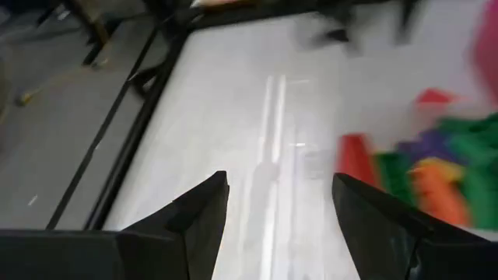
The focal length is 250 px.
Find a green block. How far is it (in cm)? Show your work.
Location: (393, 162)
Edge pixels: (382, 182), (409, 178)
Size in pixels = sqrt((409 - 382)^2 + (182 - 178)^2) = 27 px
Real size: about 2.6 cm
Depth = focal length * real size / size in pixels = 250 * 2.6 / 27 = 24.1 cm
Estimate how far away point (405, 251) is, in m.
0.061
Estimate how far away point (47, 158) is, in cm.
201.5
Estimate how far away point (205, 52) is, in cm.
53.2
